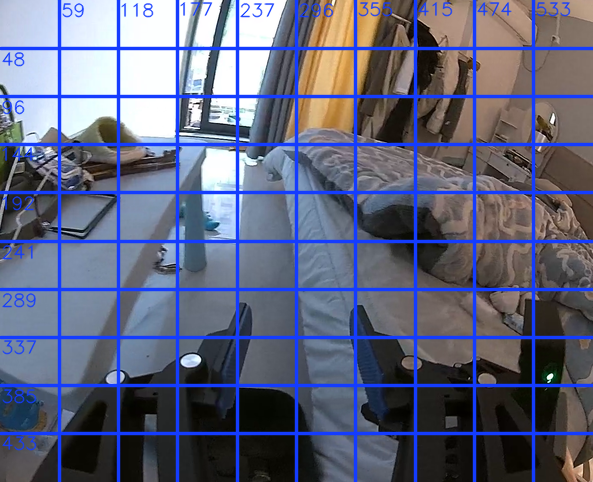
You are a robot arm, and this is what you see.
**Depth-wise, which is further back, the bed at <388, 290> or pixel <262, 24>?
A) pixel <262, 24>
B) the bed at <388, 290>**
A

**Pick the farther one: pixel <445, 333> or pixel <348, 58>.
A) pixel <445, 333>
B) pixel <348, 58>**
B

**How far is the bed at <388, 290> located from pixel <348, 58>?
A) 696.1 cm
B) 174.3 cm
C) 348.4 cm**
B

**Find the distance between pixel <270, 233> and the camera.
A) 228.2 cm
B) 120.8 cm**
B

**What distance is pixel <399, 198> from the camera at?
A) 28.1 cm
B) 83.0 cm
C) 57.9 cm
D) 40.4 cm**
D

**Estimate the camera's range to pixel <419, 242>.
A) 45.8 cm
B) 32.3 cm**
A

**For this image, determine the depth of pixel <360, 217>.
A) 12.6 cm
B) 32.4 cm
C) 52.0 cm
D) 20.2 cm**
C

